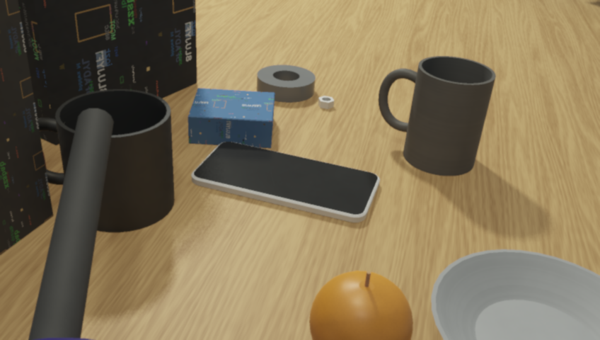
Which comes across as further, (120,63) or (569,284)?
(120,63)

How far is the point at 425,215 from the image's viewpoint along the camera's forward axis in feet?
1.746

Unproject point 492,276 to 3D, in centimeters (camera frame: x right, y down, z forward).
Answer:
(14.0, 7.7, 44.6)

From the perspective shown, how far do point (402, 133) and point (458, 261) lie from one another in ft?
0.804

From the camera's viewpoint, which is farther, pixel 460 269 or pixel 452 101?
pixel 452 101

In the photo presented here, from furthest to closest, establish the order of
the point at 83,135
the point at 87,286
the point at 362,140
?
the point at 362,140
the point at 83,135
the point at 87,286

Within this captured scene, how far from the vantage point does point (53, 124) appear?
0.477 meters

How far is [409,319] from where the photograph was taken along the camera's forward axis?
0.362 meters

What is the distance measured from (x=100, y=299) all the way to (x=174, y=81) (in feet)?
1.128

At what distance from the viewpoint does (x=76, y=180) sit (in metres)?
0.336

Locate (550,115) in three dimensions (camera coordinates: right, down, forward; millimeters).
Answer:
(297, -64, 732)

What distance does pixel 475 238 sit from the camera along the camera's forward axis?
50.9cm

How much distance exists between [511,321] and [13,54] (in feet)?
1.254

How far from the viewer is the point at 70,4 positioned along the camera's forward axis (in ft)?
1.811

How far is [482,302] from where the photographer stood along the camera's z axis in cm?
43.3

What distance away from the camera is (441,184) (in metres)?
0.579

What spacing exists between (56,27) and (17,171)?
165 mm
